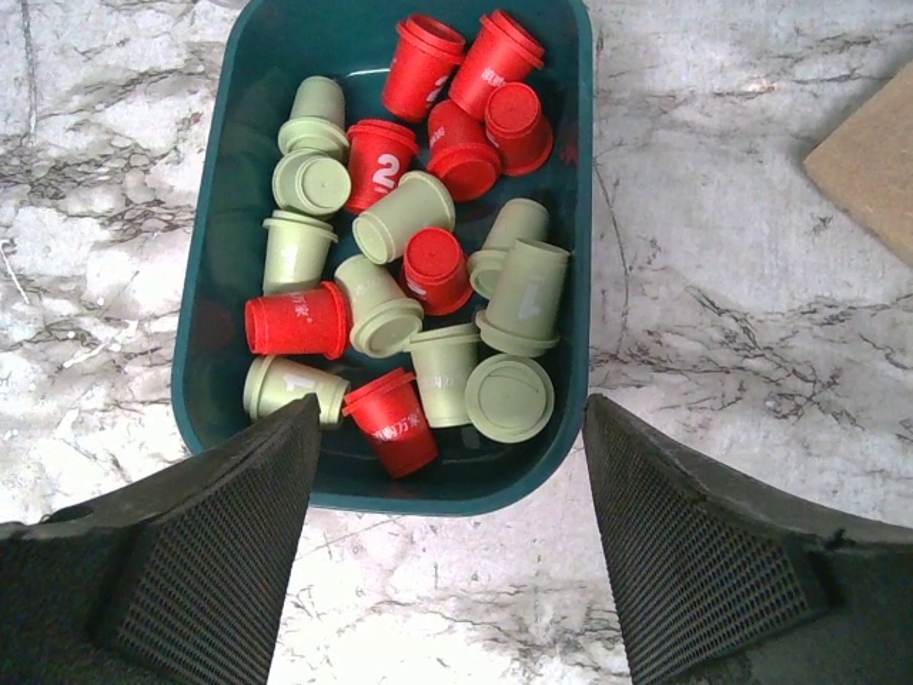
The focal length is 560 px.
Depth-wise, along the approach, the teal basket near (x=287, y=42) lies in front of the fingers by 214 millimetres.
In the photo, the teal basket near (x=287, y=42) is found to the left of the gripper.
